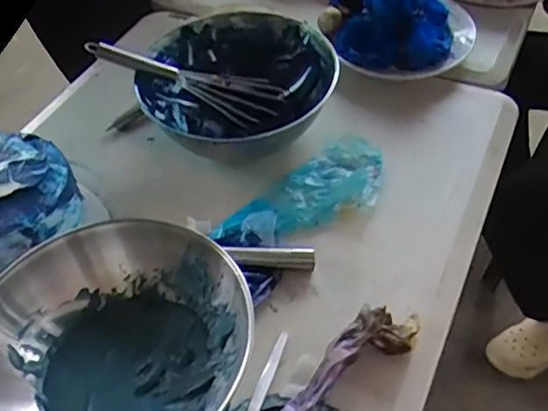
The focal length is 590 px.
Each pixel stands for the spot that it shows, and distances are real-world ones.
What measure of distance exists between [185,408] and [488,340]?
1.006 metres

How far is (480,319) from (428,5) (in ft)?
2.575

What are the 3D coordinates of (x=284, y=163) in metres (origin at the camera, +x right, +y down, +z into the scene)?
(0.012, -0.051, 0.712)

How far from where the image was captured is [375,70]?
0.780 meters

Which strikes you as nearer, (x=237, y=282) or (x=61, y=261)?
(x=61, y=261)

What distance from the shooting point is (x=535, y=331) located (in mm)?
1231

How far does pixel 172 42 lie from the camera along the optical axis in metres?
0.774

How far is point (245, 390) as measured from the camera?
0.557 meters

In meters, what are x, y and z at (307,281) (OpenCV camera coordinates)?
(0.036, 0.080, 0.618)

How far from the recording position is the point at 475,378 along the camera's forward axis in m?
1.304

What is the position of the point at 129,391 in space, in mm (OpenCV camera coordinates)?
(-133, 171, 540)

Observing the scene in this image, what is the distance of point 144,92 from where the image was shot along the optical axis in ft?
2.409

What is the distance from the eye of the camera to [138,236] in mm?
570

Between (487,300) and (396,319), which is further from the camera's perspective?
(487,300)

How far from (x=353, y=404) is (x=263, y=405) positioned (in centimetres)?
8.0

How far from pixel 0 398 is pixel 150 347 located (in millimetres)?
137

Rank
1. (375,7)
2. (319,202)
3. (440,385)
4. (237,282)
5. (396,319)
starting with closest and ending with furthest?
(237,282) → (396,319) → (319,202) → (375,7) → (440,385)

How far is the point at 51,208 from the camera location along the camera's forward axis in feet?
1.998

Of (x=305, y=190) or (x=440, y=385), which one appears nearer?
(x=305, y=190)

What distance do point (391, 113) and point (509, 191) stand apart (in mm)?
365

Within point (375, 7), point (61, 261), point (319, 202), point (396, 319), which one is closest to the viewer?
point (61, 261)

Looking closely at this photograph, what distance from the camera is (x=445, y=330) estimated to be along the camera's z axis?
0.575 metres

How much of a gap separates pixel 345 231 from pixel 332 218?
0.078 feet
